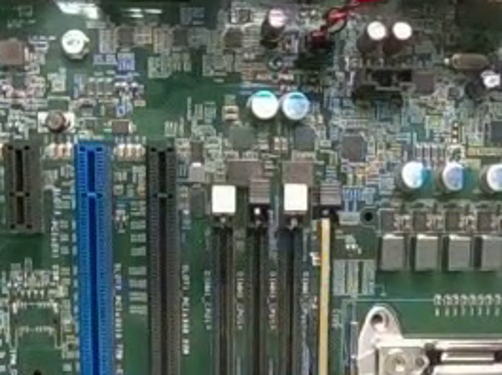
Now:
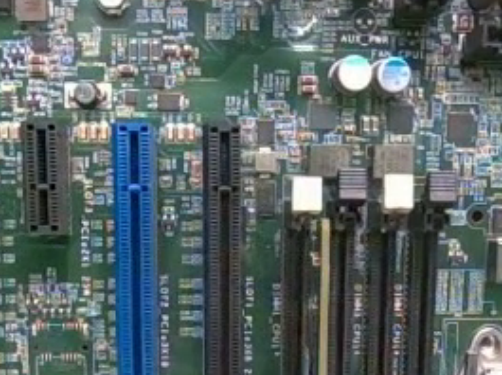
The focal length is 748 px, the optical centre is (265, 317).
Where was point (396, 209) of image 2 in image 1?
[296, 211]
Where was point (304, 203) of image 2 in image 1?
[222, 207]
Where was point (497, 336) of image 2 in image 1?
[386, 313]
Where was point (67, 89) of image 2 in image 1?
[39, 118]
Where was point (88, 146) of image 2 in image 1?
[56, 162]
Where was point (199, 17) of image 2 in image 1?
[144, 61]
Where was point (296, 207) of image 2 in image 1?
[216, 210]
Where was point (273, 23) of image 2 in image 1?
[202, 65]
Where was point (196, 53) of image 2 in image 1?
[141, 89]
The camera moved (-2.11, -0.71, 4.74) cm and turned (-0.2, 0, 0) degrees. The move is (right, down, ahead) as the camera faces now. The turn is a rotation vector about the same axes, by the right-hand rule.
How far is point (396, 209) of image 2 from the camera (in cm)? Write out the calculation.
Same point in image 1: (296, 211)
Lens distortion: small
Corrected for the turn = (296, 211) rotated by (0.2, 0, 0) degrees = (296, 208)
Parallax in x = 296 − 396 = -100 px
Pixels from centre = 296 − 265 = 31 px
Depth = (focal length × move right − pixels from centre × move ahead) ÷ parallax = (748 × (-2.11) − 31 × 4.74) ÷ (-100) = (-1578.28 − 146.94) ÷ (-100) = -1725.22 ÷ (-100) = 17.3 cm
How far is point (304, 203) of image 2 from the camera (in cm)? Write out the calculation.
Same point in image 1: (222, 207)
Lens distortion: small
Corrected for the turn = (222, 207) rotated by (0.2, 0, 0) degrees = (222, 204)
Parallax in x = 222 − 304 = -82 px
Pixels from centre = 222 − 265 = -43 px
Depth = (focal length × move right − pixels from centre × move ahead) ÷ parallax = (748 × (-2.11) − (-43) × 4.74) ÷ (-82) = (-1578.28 − (-203.82)) ÷ (-82) = -1374.46 ÷ (-82) = 16.8 cm
